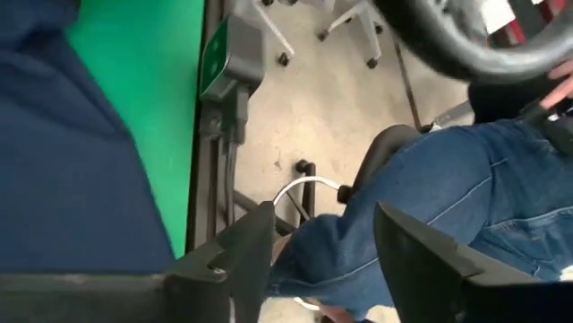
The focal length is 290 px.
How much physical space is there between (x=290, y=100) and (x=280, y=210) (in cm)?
57.8

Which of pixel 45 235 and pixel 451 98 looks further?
pixel 451 98

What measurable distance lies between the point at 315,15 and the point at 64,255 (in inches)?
74.33

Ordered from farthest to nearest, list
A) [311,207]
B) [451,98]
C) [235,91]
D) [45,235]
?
[451,98]
[311,207]
[235,91]
[45,235]

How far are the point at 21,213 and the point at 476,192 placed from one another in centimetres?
56.0

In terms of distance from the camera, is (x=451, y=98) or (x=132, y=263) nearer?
(x=132, y=263)

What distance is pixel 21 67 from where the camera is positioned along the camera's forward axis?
14.6 centimetres

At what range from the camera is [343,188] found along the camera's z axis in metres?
0.661

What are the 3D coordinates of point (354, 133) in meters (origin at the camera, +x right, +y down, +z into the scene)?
(0.353, -0.169, 1.576)

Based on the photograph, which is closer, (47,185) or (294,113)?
(47,185)

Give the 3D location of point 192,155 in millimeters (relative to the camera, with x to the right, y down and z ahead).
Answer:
(-64, -6, 194)

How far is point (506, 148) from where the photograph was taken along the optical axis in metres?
0.501

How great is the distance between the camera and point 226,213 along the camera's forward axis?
0.618 feet

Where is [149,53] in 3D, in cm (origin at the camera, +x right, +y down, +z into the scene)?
(-9.6, -7.7, 19.9)

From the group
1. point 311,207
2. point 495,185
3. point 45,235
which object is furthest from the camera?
point 311,207

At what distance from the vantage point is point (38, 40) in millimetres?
156

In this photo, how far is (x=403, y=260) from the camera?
0.078 meters

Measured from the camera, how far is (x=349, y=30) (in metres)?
1.912

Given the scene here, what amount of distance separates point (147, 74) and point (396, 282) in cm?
19.2

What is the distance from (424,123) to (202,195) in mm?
2154

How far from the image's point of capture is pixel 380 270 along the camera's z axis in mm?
426

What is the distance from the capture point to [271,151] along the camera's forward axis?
4.058 feet

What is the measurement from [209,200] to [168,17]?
14.3cm
